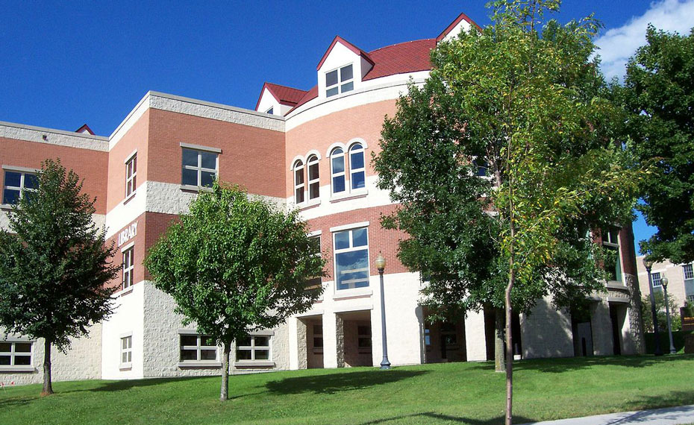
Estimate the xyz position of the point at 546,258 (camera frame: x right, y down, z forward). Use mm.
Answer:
(2995, 688, 10133)

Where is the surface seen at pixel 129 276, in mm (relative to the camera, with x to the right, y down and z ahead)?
(-9198, 2698, 28562)

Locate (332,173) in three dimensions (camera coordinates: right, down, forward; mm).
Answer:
(-631, -1700, 29312)

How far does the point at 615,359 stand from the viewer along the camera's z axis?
21.8 meters

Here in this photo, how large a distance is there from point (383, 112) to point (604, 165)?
15649 millimetres

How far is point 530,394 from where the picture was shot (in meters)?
15.2

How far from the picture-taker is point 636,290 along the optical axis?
31469 millimetres

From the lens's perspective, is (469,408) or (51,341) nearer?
(469,408)

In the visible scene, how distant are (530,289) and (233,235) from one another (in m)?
7.54

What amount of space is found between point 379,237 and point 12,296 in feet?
44.5

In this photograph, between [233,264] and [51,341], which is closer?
[233,264]

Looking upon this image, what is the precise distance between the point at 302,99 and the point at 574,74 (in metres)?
23.9

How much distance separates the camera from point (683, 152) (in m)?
23.0

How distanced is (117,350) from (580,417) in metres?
21.5

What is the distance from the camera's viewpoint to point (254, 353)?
28781 millimetres

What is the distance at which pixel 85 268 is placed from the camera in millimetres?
20906

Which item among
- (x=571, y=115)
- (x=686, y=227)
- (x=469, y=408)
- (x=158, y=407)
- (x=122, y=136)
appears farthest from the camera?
(x=122, y=136)

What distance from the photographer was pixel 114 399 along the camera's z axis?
18.3 m

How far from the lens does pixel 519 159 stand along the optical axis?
33.8ft

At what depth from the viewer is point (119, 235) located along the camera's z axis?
29922 mm

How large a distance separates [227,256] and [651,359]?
14.0 metres

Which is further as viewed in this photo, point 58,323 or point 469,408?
point 58,323

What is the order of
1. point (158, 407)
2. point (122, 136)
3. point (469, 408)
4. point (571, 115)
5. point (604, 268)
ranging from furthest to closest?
point (122, 136) → point (604, 268) → point (158, 407) → point (469, 408) → point (571, 115)
